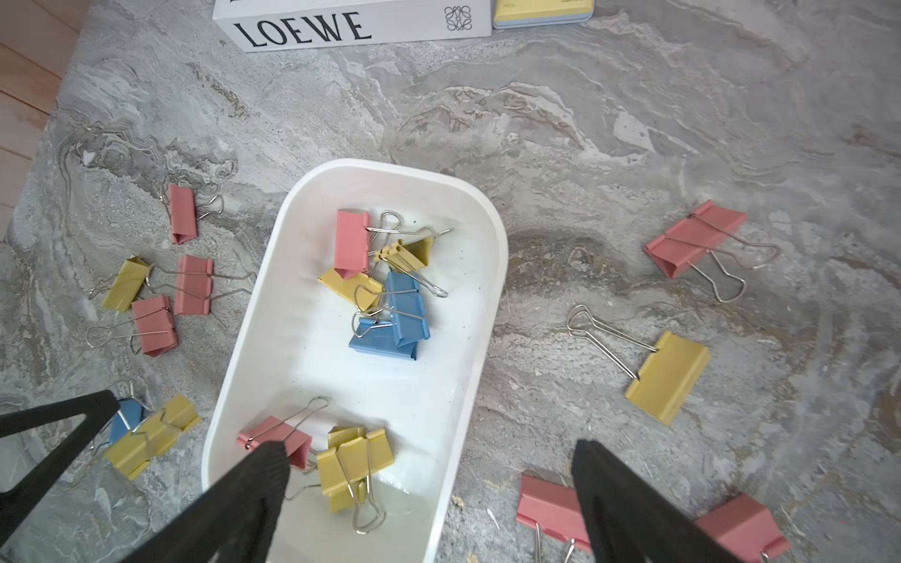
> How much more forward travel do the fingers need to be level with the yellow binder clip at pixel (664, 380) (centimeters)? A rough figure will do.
9 centimeters
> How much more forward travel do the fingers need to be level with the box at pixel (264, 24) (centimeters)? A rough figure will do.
32 centimeters
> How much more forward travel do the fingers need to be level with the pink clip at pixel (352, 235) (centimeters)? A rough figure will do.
18 centimeters
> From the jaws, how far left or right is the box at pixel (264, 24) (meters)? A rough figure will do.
Left 0.17 meters
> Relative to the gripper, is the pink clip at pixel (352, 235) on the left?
Yes
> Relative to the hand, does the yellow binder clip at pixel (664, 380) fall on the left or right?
Right
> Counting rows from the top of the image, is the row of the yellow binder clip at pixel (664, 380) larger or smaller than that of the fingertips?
Smaller
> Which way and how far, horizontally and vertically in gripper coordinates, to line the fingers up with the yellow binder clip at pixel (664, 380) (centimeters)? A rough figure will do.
Right 15 centimeters, then down 6 centimeters
